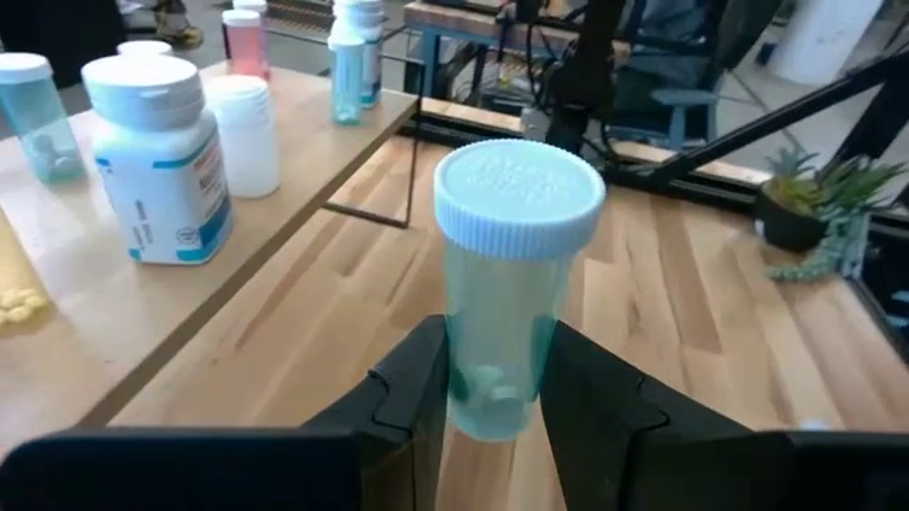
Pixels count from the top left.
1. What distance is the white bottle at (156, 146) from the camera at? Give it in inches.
7.1 inches
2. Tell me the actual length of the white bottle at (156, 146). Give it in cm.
8.8 centimetres
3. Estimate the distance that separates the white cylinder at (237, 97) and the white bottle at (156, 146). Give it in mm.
69 millimetres
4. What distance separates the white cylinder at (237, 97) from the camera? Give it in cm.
23.5 centimetres
